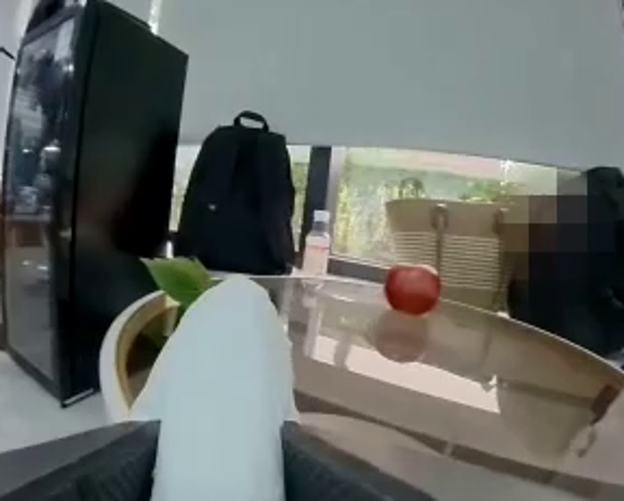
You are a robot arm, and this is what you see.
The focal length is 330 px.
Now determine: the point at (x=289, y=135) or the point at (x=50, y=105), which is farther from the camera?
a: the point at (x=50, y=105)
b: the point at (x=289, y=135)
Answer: b
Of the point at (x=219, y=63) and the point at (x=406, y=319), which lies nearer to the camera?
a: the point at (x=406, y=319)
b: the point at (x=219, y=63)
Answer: a
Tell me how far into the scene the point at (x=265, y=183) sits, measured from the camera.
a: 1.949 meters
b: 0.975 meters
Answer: b
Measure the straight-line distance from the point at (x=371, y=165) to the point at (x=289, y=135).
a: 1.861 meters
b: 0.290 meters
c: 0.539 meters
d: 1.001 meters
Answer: b
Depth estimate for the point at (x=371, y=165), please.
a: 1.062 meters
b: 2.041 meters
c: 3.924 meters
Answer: a
